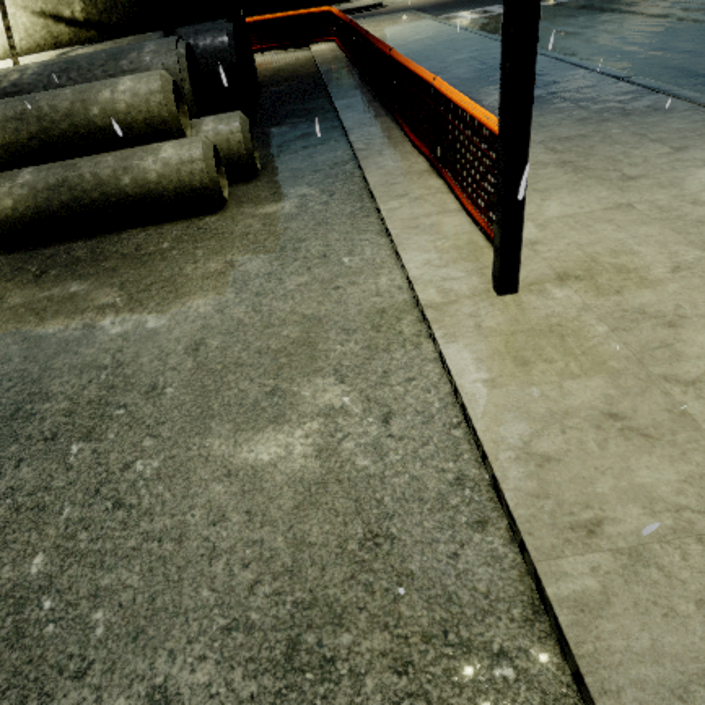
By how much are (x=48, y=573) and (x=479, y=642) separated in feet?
8.17

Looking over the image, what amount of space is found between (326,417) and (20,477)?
2.28m

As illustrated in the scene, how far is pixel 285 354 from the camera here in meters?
4.52

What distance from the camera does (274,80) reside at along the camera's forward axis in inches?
634

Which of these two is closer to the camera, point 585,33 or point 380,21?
point 585,33

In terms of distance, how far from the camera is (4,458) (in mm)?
3887

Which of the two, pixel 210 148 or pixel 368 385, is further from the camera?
pixel 210 148

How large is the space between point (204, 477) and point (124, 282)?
355cm

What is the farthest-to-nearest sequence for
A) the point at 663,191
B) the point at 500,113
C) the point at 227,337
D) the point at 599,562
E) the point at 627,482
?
the point at 663,191, the point at 227,337, the point at 500,113, the point at 627,482, the point at 599,562

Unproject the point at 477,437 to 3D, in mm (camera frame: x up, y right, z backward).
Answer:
(-542, 790, -3314)

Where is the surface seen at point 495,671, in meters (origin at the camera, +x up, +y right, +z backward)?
(-1.44, 0.64, -2.32)

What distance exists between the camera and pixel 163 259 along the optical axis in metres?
6.49

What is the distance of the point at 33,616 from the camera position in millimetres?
2802

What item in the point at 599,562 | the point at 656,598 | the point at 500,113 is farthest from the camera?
the point at 500,113

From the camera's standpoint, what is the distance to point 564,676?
2278 millimetres

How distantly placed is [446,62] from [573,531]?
13700 mm

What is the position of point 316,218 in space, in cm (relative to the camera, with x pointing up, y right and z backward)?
(174, -48, -687)

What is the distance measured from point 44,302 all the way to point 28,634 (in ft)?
14.1

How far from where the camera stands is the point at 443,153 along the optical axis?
22.6ft

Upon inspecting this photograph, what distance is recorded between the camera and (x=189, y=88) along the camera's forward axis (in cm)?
885

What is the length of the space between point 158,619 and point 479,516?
185 cm

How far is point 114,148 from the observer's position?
7.40 meters
